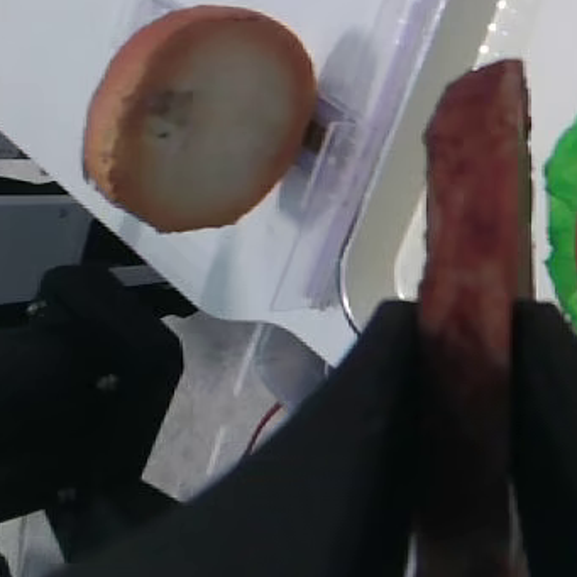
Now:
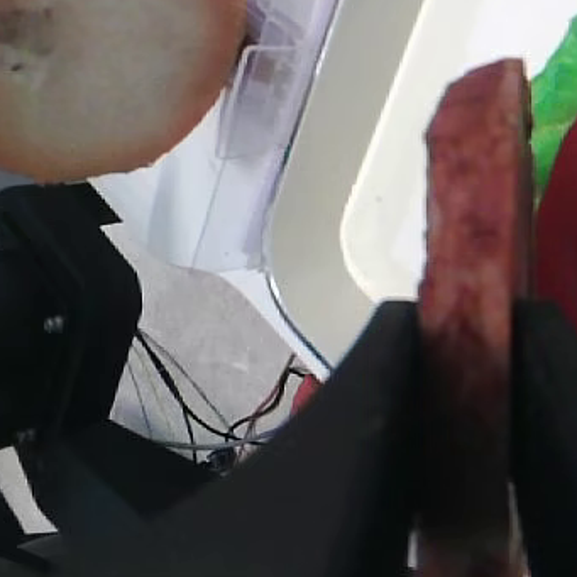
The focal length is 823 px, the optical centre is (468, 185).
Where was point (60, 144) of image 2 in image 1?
[179, 200]
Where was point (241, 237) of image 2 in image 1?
[305, 284]
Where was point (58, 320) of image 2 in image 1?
[111, 379]
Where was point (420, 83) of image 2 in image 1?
hidden
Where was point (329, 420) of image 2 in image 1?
on the gripper
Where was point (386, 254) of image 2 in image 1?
hidden
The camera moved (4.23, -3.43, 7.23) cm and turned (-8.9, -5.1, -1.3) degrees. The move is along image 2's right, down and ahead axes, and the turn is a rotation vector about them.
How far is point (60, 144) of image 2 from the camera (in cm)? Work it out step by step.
Same point in image 1: (179, 200)
Lens distortion: small
Corrected for the turn = (179, 200) rotated by (8.9, 5.1, 1.3) degrees = (258, 67)
Shift in x = 258 - 60 = 198 px
Pixels from centre = 258 - 468 = -210 px
Depth = (focal length * move right - pixels from centre * move ahead) / shift = (823 * 4.23 - (-210) * 7.23) / 198 = (3481.29 - (-1518.3)) / 198 = 4999.59 / 198 = 25.3 cm
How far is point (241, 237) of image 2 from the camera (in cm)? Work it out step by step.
Same point in image 1: (305, 284)
Lens distortion: small
Corrected for the turn = (305, 284) rotated by (8.9, 5.1, 1.3) degrees = (380, 152)
Shift in x = 380 - 241 = 139 px
Pixels from centre = 380 - 468 = -88 px
Depth = (focal length * move right - pixels from centre * move ahead) / shift = (823 * 4.23 - (-88) * 7.23) / 139 = (3481.29 - (-636.24)) / 139 = 4117.53 / 139 = 29.6 cm
